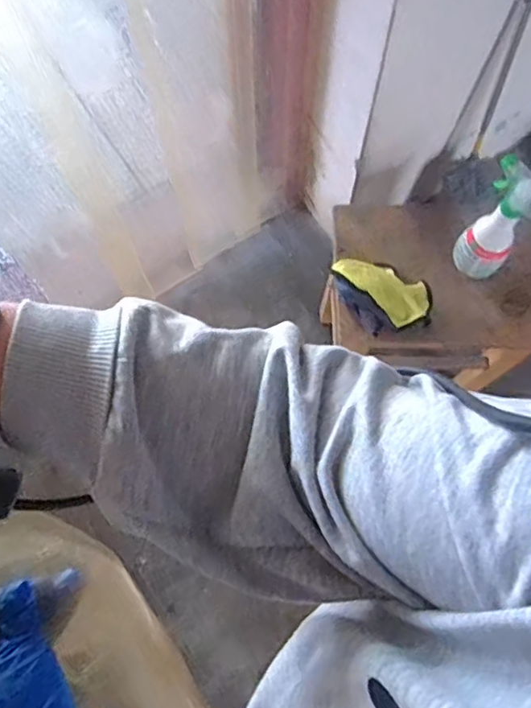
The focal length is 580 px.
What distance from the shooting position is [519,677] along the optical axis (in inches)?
7.17

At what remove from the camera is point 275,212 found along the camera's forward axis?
1.47 meters

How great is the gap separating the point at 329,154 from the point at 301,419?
3.595 ft

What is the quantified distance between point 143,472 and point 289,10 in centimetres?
98.5

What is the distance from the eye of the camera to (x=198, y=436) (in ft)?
0.85

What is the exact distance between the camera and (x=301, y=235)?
4.916 feet

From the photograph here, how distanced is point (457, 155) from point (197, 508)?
123.3 cm

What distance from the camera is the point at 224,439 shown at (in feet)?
0.85

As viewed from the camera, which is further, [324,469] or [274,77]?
[274,77]

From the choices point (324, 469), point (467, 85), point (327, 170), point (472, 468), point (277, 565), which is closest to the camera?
point (472, 468)

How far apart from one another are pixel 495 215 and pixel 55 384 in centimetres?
83.2

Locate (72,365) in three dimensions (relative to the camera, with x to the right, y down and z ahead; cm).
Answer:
(-8.3, 0.5, 24.7)

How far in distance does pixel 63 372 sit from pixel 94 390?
15 mm

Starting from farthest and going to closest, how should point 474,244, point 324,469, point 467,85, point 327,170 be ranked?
point 327,170 > point 467,85 > point 474,244 > point 324,469

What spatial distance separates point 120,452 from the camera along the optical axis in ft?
0.80

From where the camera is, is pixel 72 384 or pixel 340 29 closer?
pixel 72 384

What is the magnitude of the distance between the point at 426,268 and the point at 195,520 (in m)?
0.82

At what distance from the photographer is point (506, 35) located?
41.81 inches

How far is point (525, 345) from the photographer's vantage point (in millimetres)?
953

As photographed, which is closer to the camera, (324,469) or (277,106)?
(324,469)

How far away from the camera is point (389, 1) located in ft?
2.83

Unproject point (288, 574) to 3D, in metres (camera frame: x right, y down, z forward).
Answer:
(0.010, 0.100, 0.267)

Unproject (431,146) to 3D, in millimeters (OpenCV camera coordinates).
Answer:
(351, -441, 1240)
